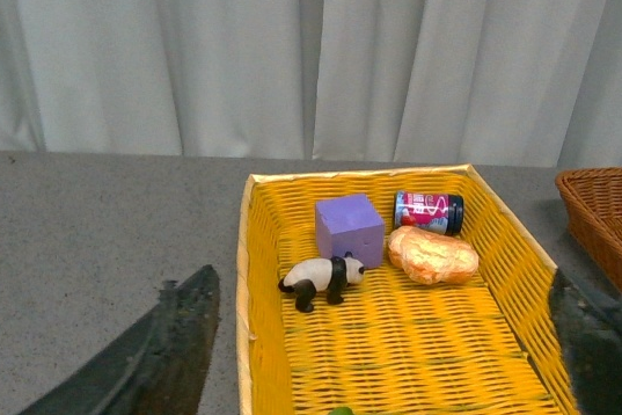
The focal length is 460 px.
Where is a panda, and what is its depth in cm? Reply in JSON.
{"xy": [312, 276], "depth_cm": 43.3}
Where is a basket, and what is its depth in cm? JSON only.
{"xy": [438, 358], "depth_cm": 40.7}
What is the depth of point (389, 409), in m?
0.365
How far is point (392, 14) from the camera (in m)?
0.604
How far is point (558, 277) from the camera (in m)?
0.097
